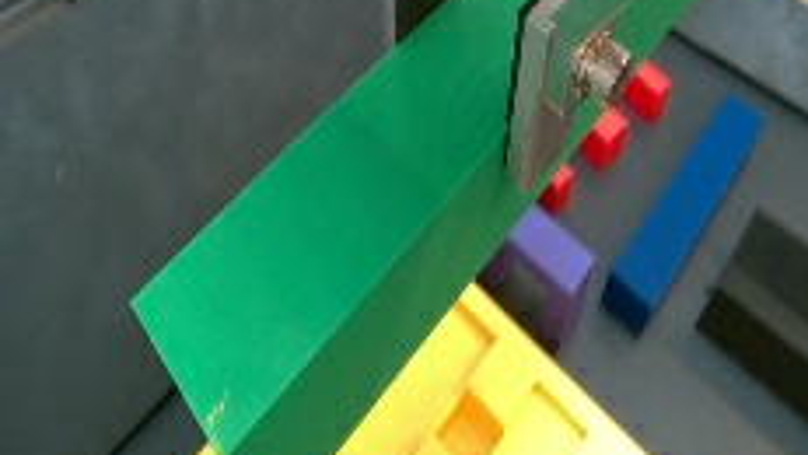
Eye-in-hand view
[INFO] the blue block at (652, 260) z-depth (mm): 418
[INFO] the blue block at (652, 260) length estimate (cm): 20.1
